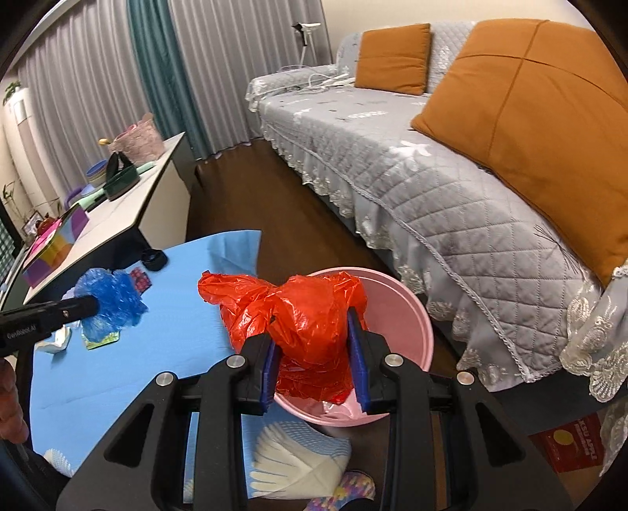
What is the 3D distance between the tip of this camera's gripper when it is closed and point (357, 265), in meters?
0.65

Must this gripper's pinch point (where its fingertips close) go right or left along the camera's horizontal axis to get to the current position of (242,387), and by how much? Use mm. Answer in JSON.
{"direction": "left", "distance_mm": 24}

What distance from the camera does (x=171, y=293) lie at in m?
0.38

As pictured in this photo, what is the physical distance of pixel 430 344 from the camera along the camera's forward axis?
0.28 metres

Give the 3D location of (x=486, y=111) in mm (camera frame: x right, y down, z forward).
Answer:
(262, -224, 246)

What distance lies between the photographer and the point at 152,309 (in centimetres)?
35.4

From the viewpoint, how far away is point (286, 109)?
2.971 ft

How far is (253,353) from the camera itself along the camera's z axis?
8.2 centimetres

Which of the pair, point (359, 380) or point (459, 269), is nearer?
point (359, 380)

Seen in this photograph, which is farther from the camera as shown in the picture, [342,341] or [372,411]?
[342,341]

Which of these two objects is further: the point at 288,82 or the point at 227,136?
the point at 227,136

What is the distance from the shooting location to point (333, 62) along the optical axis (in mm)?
1665

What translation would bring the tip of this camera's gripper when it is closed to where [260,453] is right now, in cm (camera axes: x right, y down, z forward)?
(-6.3, 18.7, 7.6)

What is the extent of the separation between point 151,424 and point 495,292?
0.38 metres

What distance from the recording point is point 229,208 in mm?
1180

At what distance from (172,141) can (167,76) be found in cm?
107.7

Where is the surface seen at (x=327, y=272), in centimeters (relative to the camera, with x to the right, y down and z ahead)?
(2.2, 2.2, 39.5)

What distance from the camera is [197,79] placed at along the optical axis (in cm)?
145.9

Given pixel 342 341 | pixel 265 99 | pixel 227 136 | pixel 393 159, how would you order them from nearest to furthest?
pixel 342 341 → pixel 393 159 → pixel 265 99 → pixel 227 136

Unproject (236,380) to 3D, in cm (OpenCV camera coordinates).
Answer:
(-2.5, 3.9, 6.7)

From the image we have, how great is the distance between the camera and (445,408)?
60 mm

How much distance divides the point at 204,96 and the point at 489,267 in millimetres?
2277

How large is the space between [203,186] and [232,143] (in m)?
0.78

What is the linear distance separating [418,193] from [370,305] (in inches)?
8.46

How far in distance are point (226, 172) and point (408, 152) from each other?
1508 mm

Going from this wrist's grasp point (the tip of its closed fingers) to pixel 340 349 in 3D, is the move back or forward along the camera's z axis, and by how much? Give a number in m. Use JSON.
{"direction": "back", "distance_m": 0.032}

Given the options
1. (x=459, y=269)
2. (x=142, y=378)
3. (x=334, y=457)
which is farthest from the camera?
(x=459, y=269)
